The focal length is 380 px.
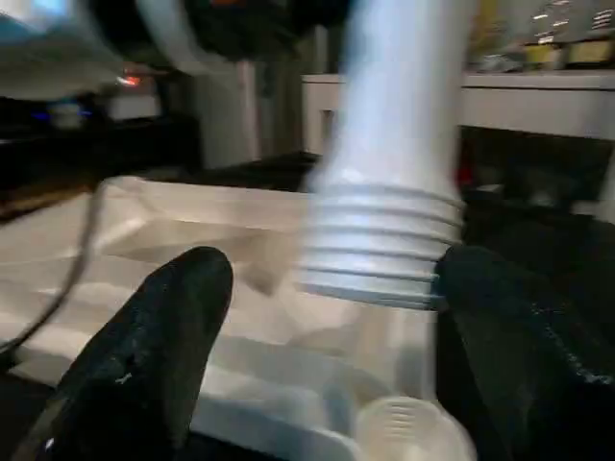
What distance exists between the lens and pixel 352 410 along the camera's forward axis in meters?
0.207

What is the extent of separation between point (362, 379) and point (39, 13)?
0.229 m

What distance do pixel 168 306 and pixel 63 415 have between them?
0.024m

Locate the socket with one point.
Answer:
(404, 427)

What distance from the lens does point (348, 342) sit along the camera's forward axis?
0.264m

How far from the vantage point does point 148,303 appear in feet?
0.231

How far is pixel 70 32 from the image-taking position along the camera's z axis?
131mm

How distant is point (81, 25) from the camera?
0.424 ft

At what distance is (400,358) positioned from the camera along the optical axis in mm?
245

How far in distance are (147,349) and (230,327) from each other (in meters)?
0.232

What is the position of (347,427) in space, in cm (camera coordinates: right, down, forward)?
(2.2, 10.4, 20.2)

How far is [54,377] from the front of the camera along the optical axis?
255mm

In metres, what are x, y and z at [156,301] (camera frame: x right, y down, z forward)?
(-0.028, 0.012, 0.071)

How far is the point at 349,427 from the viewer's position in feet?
0.658
